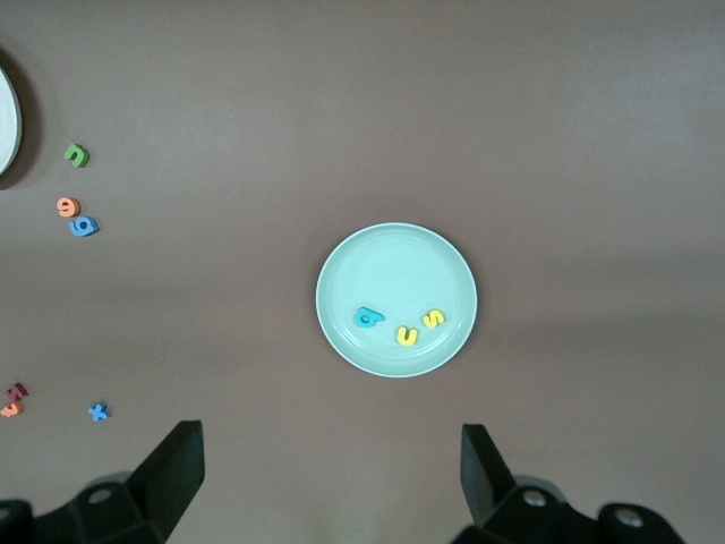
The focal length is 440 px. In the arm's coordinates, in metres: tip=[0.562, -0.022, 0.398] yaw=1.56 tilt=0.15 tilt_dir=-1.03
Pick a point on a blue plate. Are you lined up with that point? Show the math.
Blue plate: pixel (397, 271)
Going straight down, the gripper lands at: (393, 260)
Gap right in the picture ≈ 0.005 m
Gap up in the picture ≈ -0.014 m
Picture right, in the arm's axes = (cos(yaw), sin(yaw)) = (cos(1.56), sin(1.56)) = (0.011, 1.000)
Picture up, in the arm's axes = (-sin(yaw), cos(yaw)) = (-1.000, 0.011)
Move = gap right × picture right + gap up × picture up = 0.005 × (0.011, 1.000) + (-0.014) × (-1.000, 0.011) = (0.014, 0.005) m
New position = tip + move = (0.562, -0.022) + (0.014, 0.005) = (0.576, -0.017) m
Distance to move = √(0.014² + 0.005²) = 0.015 m
Lined up (within 0.02 m)? 0.015 < 0.02, so yes
